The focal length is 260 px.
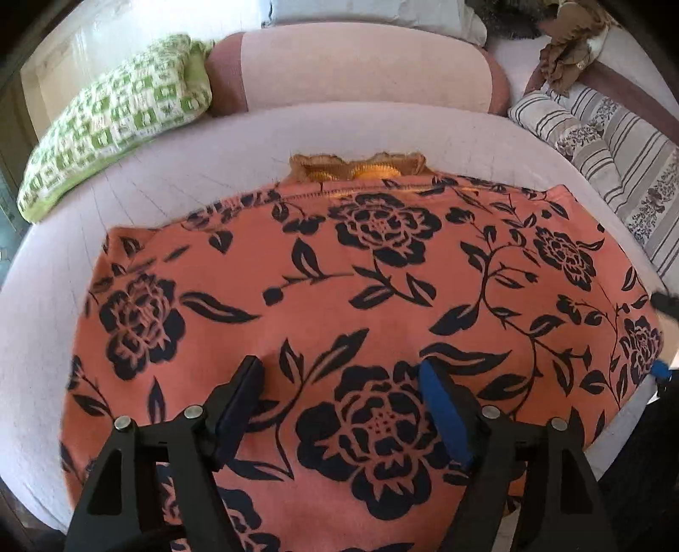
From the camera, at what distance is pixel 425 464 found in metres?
0.086

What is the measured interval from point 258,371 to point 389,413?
5.8cm

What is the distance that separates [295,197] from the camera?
0.625 feet

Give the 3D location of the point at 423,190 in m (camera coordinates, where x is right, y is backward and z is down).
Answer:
(0.071, -0.196, -0.081)

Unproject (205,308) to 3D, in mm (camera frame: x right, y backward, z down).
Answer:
(-73, -130, 11)

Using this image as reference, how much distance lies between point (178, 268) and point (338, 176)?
0.149 m

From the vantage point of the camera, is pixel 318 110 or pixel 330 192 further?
pixel 318 110

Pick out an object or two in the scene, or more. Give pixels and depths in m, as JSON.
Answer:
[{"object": "cushion", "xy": [178, 178], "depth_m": 0.259}, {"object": "floral garment", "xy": [340, 297], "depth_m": 0.134}]

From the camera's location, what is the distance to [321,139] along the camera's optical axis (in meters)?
0.294

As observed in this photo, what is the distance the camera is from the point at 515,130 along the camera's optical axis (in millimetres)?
393

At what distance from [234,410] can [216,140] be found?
1.283 feet

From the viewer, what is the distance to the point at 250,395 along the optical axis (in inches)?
3.63

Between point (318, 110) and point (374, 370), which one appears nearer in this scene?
point (374, 370)

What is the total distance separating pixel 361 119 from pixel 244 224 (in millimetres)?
292

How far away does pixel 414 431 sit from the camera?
3.68 inches

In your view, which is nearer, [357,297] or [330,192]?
[357,297]

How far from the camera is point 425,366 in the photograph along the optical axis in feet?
0.339

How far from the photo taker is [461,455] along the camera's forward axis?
0.062 m
